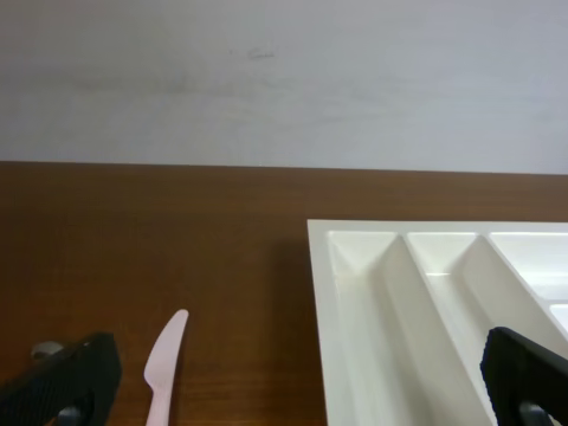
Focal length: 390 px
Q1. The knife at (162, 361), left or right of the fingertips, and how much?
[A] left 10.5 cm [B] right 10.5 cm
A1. A

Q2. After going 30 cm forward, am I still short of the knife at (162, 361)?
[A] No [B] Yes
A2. A

